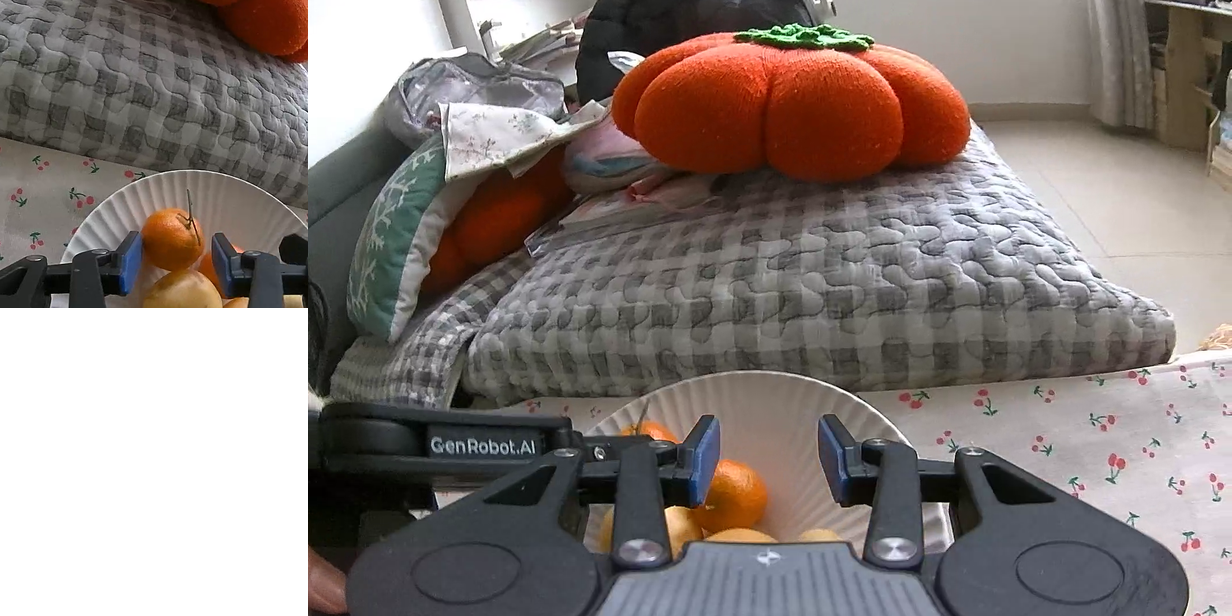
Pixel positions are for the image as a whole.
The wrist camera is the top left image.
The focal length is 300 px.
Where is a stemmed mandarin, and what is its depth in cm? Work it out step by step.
Position in the image: (172, 238)
Endpoints: (163, 210), (181, 269)
Size in pixels = √((181 − 163)² + (269 − 210)²) = 62 px
True size ≈ 3.3 cm
Depth = focal length × true size / size in pixels = 300 × 3.3 / 62 = 16.0 cm
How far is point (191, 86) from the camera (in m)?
0.242
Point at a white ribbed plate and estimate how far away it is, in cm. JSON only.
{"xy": [226, 194], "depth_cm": 22.2}
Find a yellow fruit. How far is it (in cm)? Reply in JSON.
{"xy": [182, 296], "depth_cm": 15.3}
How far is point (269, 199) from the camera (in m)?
0.231
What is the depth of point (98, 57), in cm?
21.1
